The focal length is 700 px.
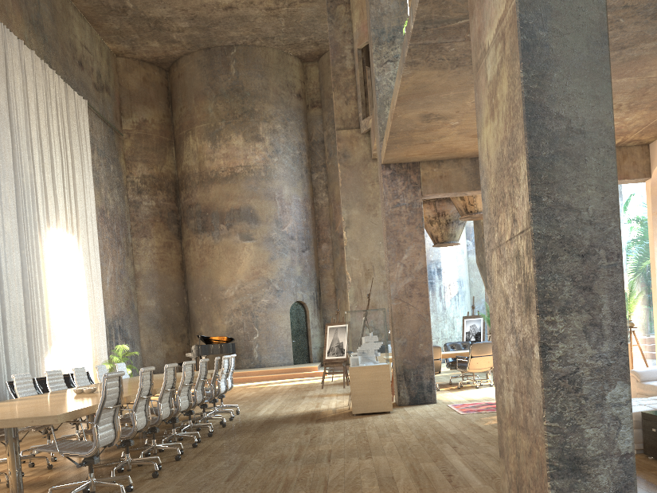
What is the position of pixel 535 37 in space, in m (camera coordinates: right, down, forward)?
(1.02, -1.01, 3.62)

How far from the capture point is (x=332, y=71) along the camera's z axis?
1896 cm

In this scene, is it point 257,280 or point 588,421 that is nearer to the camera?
point 588,421

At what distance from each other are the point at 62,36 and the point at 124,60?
530 centimetres

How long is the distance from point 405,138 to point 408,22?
10.9 ft

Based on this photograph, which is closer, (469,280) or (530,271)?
(530,271)

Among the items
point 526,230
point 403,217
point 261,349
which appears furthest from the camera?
point 261,349

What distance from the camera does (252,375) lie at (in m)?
22.1

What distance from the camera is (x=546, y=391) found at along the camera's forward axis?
3394mm

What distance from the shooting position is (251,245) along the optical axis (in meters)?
24.9

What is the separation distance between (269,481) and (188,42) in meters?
21.9

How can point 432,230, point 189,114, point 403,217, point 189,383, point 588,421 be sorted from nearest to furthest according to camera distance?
1. point 588,421
2. point 189,383
3. point 403,217
4. point 432,230
5. point 189,114

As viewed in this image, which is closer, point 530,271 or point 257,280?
point 530,271

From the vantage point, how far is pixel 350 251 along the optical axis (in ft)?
59.9

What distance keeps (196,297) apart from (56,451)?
20474 mm

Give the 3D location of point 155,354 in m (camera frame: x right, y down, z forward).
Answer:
(-6.19, 3.86, 24.92)

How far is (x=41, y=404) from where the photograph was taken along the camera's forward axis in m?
6.31

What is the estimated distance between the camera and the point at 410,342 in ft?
36.2

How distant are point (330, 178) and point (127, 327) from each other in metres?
9.14

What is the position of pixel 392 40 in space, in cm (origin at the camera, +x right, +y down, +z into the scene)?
(101, -320, 1167)

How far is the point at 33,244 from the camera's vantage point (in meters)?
16.6

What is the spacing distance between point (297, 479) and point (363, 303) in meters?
12.5

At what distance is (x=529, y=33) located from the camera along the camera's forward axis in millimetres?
3625
